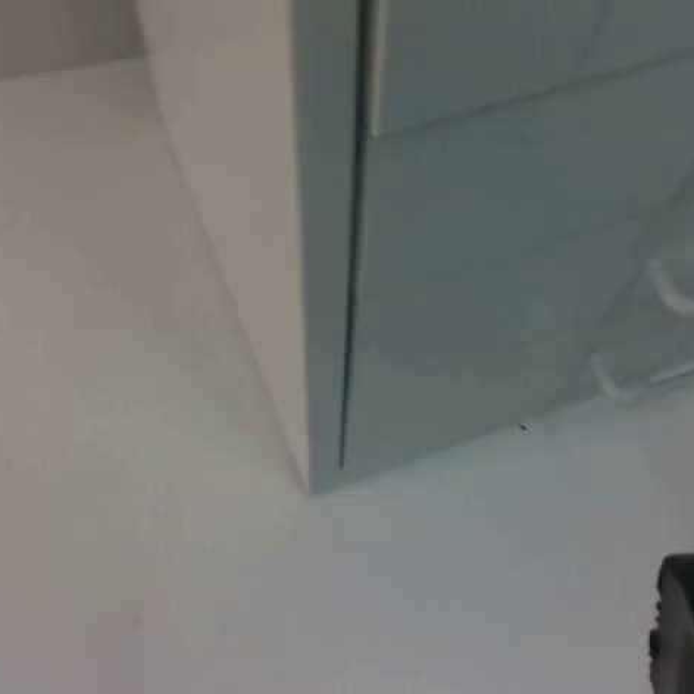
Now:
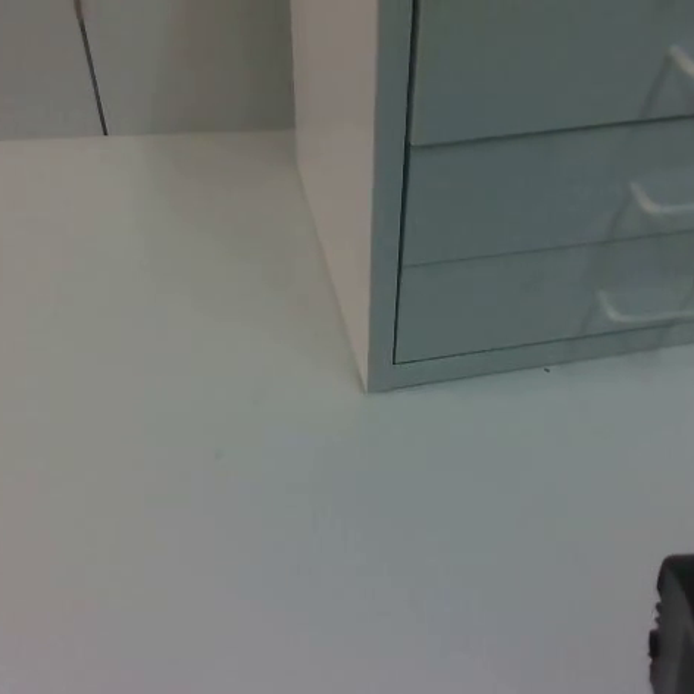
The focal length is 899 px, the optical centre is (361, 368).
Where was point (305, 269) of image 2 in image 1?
[200, 299]
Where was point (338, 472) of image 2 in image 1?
[290, 629]
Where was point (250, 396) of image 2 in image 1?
[160, 523]
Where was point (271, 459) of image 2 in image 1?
[202, 622]
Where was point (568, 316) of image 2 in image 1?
[552, 380]
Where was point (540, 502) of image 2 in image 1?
[539, 634]
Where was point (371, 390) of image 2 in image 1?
[315, 490]
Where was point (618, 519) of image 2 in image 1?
[631, 645]
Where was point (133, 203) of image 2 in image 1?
out of view
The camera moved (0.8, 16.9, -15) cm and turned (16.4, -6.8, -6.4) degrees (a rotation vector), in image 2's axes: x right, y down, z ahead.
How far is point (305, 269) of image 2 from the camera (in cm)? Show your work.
Same point in image 1: (200, 299)
Lens distortion: small
Without the rotation = (200, 299) rotated by (-16.4, 6.8, 6.4) degrees = (301, 546)
Shift in y = 546 - 269 = 277 px
Pixels from centre = 546 - 368 = 178 px
Depth = (focal length · move down - pixels from centre · move ahead) / shift = (899 · 16.9 - 178 · (-15)) / 277 = (15193.1 - (-2670)) / 277 = 17863.1 / 277 = 64.5 cm
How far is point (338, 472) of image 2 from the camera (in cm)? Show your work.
Same point in image 1: (290, 629)
Lens distortion: small
Without the rotation = (290, 629) rotated by (-16.4, 6.8, 6.4) degrees = (347, 935)
Shift in y = 935 - 472 = 463 px
Pixels from centre = 935 - 368 = 567 px
Depth = (focal length · move down - pixels from centre · move ahead) / shift = (899 · 16.9 - 567 · (-15)) / 463 = (15193.1 - (-8505)) / 463 = 23698.1 / 463 = 51.2 cm
